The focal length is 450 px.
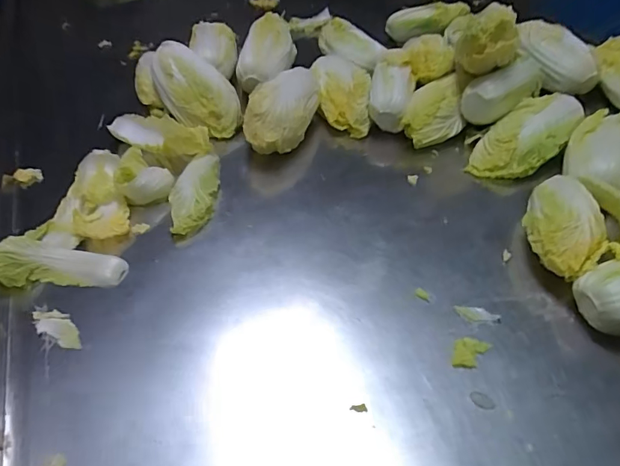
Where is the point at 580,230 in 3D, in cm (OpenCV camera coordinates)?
(30.4, -0.3, 54.4)

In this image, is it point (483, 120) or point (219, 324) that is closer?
point (219, 324)

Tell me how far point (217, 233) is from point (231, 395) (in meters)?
0.244

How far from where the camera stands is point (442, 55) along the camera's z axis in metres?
0.801

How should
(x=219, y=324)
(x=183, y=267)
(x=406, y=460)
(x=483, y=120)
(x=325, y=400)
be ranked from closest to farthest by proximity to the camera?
(x=406, y=460)
(x=325, y=400)
(x=219, y=324)
(x=183, y=267)
(x=483, y=120)

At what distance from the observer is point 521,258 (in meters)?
0.616

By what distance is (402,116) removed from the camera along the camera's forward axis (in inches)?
28.93

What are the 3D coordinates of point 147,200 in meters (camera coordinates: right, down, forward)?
(-0.247, -0.050, 0.668)

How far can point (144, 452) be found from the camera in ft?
1.419

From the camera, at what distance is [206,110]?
2.547 feet

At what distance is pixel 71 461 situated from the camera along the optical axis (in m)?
0.426

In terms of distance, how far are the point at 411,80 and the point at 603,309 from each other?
1.564ft

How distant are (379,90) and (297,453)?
0.571 m

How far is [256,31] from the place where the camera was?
88.5 centimetres

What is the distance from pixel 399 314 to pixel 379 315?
0.024 metres

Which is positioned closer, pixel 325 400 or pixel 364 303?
pixel 325 400

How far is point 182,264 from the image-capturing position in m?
0.596

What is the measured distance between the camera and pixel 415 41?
0.854 meters

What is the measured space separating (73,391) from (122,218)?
25.6 cm

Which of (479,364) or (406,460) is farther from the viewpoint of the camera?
(479,364)

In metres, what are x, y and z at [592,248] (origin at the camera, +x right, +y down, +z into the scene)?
(0.317, 0.018, 0.544)

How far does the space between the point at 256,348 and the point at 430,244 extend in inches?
10.81

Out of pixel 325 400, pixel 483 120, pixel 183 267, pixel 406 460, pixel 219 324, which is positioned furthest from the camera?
pixel 483 120
